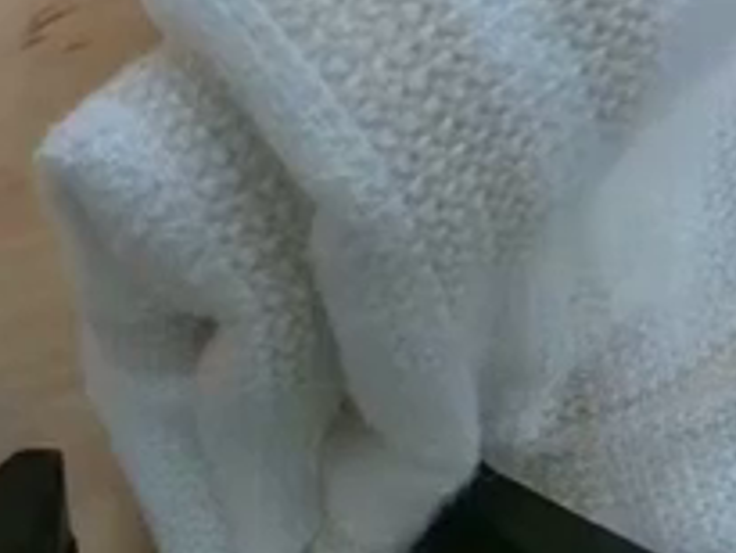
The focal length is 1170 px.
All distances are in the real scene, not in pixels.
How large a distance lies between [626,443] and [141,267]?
4.7 centimetres

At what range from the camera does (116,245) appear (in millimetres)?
84

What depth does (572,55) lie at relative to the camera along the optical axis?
0.086 metres

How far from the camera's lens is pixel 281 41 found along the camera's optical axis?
0.080m

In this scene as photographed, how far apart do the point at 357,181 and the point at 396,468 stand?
0.077 ft

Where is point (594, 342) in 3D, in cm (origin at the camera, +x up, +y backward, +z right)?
(-0.6, -10.6, 1.8)

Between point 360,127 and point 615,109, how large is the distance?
2.1 centimetres

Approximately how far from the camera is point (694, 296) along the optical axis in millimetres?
111

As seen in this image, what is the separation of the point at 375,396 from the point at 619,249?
0.091 ft

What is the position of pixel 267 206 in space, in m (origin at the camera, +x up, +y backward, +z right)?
(0.005, -0.085, -0.007)

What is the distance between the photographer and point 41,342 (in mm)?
93

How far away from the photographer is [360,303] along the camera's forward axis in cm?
8.4

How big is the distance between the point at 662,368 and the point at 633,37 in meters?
0.033

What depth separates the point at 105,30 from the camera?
0.313ft

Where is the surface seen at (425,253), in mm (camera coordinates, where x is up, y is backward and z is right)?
(2, -83, 3)

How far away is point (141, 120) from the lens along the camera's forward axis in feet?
0.270

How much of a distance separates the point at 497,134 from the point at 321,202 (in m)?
0.013

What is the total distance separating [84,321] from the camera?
9.0 centimetres
